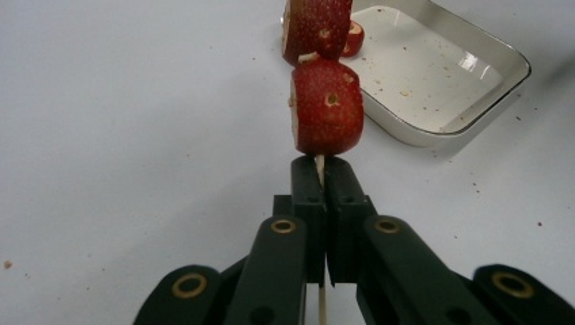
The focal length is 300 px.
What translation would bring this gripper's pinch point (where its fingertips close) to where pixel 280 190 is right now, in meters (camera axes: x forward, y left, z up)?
(0.035, 0.013, -0.006)

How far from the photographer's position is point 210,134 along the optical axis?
0.16 meters

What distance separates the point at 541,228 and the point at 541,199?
0.02 m

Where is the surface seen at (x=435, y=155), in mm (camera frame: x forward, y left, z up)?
(177, -89, 5)

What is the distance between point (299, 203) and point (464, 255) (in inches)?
4.30

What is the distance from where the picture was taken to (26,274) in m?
0.11

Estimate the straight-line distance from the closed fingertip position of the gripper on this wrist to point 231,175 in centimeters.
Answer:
5.3

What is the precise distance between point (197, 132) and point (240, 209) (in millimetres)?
54

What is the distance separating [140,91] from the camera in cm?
17.7

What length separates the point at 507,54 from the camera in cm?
23.0

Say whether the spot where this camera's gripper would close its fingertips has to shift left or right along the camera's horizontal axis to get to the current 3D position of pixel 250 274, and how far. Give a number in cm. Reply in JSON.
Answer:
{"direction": "left", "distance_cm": 1.7}

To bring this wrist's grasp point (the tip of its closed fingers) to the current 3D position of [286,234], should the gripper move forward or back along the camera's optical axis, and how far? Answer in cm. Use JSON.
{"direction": "back", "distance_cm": 4.6}

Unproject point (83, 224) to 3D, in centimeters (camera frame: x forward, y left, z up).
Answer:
(12.6, 8.8, -2.7)

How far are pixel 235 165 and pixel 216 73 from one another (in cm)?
7.6

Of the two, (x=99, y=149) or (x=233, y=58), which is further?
(x=233, y=58)

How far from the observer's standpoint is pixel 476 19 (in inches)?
11.67

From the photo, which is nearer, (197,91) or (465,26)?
(197,91)

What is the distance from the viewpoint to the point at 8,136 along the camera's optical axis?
148mm

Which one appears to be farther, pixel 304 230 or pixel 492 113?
pixel 492 113

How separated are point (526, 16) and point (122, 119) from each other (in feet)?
1.32

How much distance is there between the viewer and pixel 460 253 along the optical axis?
0.14 meters

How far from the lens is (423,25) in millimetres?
266

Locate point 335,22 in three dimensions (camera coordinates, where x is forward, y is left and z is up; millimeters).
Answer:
(83, -14, 40)

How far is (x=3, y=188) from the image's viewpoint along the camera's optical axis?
0.431 ft

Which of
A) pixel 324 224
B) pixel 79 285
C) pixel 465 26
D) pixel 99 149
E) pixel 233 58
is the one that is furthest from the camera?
pixel 465 26

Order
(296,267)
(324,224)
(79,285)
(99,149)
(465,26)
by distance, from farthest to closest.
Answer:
(465,26) > (99,149) > (79,285) > (324,224) > (296,267)

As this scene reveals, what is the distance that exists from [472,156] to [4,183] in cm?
24.7
